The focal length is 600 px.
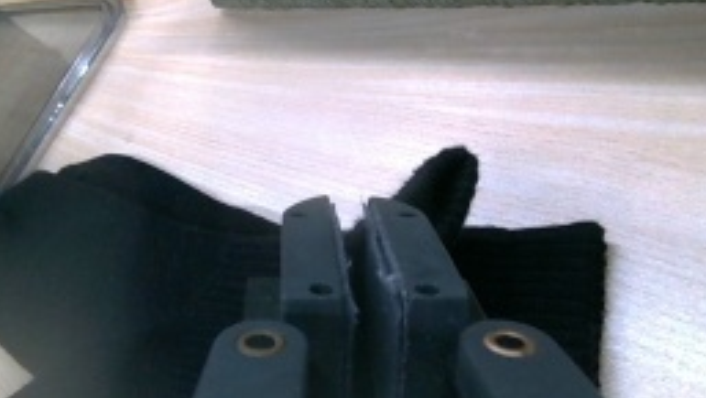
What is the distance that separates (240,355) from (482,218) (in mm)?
108

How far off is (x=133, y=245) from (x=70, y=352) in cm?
4.5

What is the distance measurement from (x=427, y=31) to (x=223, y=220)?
0.096m

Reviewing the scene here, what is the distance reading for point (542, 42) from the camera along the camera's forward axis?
0.181 meters

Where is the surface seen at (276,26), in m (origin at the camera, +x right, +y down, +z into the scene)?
(-0.034, -0.075, 0.257)

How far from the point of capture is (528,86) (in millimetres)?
176

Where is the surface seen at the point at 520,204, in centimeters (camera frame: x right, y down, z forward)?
(4.3, 0.1, 16.0)

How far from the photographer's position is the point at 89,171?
0.254 m

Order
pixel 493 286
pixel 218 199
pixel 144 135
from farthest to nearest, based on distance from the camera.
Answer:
pixel 144 135
pixel 218 199
pixel 493 286

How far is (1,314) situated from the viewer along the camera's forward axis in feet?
0.788

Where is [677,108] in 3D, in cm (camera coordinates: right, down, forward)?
(7.7, -2.2, 15.1)

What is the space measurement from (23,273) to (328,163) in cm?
14.2

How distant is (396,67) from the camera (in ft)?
0.678

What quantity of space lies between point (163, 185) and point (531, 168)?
0.464ft

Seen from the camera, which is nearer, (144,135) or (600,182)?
(600,182)

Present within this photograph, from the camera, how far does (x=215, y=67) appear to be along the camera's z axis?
267 millimetres

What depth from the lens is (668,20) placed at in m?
0.163

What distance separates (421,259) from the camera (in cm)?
8.5

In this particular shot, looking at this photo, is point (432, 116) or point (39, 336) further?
point (39, 336)

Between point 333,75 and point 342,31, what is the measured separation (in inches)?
0.85

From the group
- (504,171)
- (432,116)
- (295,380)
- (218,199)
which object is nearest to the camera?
(295,380)

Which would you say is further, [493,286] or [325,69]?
[325,69]

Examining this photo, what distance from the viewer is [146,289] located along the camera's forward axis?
205 millimetres
